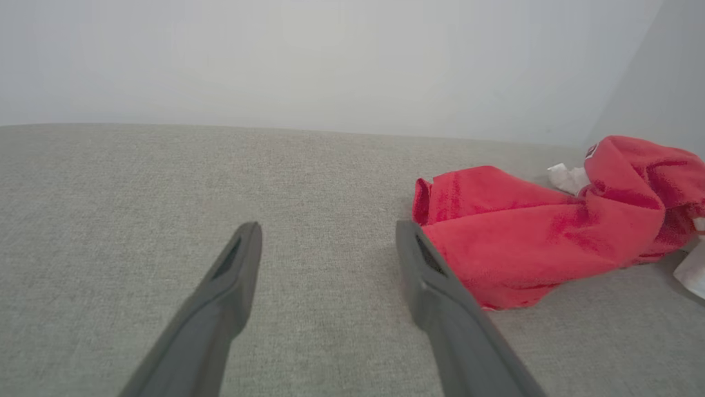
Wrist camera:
* **the point at (166,93) camera distance:** 46.6 centimeters
* **Euclidean distance the point at (672,310) to the point at (538,23):** 46.8 centimeters
* **more remote of the point at (244,346) and the point at (538,23):** the point at (538,23)
